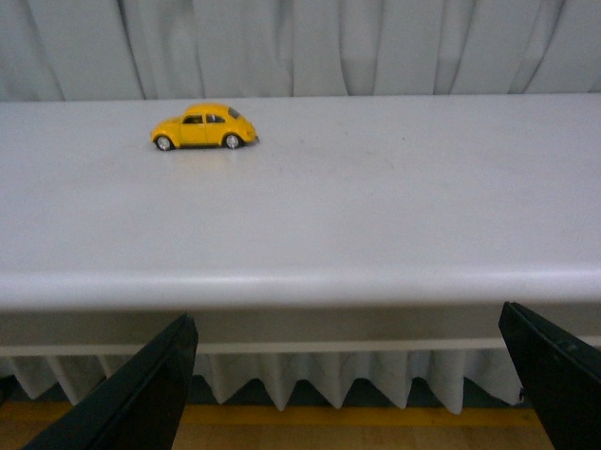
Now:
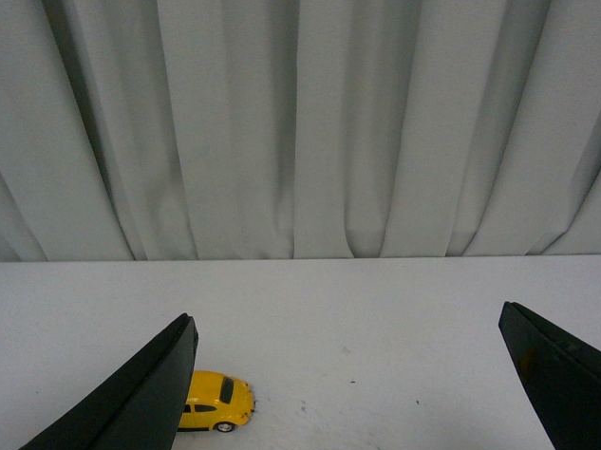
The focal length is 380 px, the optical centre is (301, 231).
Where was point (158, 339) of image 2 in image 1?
on the gripper
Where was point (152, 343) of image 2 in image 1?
on the gripper
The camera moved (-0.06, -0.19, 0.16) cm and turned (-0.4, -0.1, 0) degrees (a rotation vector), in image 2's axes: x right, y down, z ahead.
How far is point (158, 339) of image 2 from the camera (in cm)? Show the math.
Same point in image 1: it moves with the camera, so can't triangulate
Depth by eye ≈ 8.6 cm
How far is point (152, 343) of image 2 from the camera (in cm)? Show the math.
Same point in image 1: it moves with the camera, so can't triangulate
Depth by eye ≈ 8.5 cm
